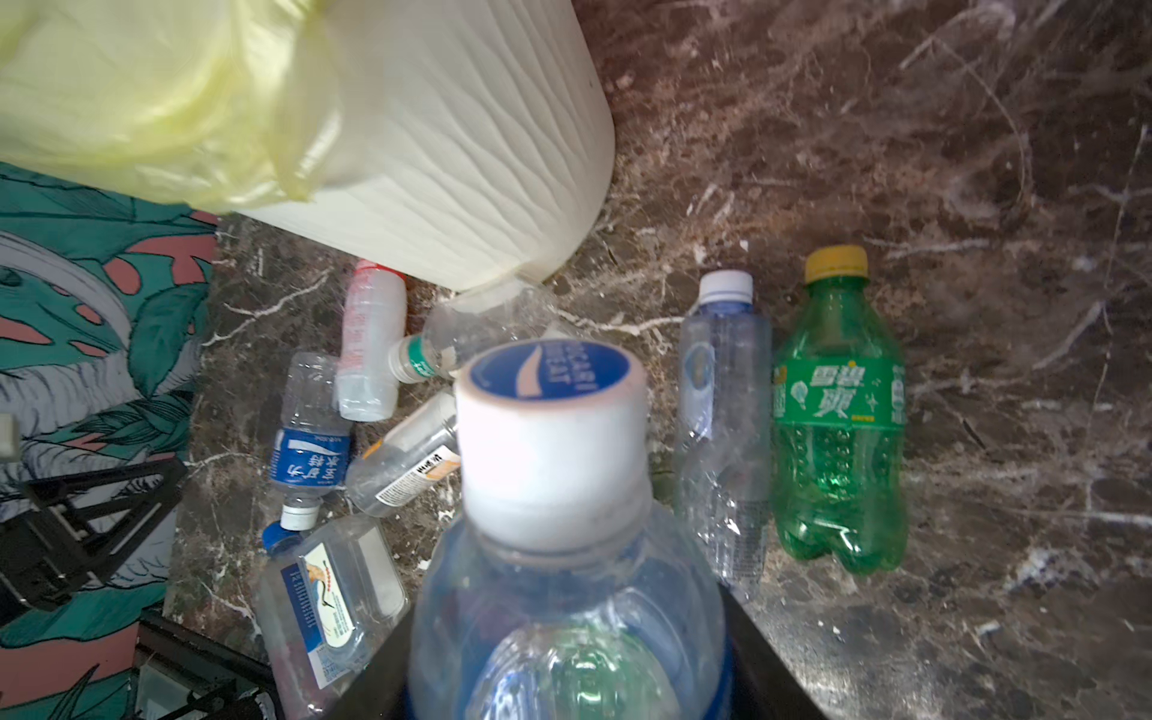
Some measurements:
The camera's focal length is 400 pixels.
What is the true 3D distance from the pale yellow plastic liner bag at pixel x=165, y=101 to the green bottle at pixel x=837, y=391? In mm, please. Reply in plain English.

approx 288 mm

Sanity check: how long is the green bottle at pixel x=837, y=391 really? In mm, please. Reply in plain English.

Around 157 mm, longest side.

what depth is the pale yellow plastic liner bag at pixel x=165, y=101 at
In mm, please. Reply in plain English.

Looks like 129 mm.

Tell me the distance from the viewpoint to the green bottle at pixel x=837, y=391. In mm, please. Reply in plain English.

It's 202 mm away.

